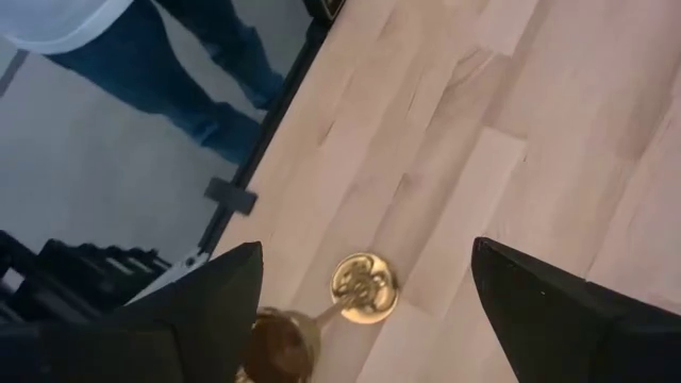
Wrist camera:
Centering the tool tip on the shiny brass candlestick calls for a sideways translation of 24 mm to the left.
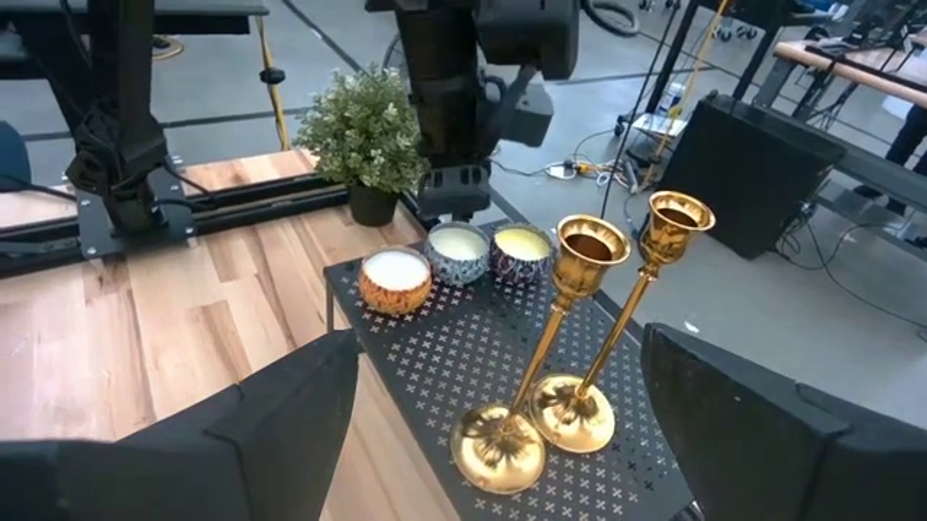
Centering the tool tip on the shiny brass candlestick @ (571, 411) calls for a sideways translation of 72 mm to the right.
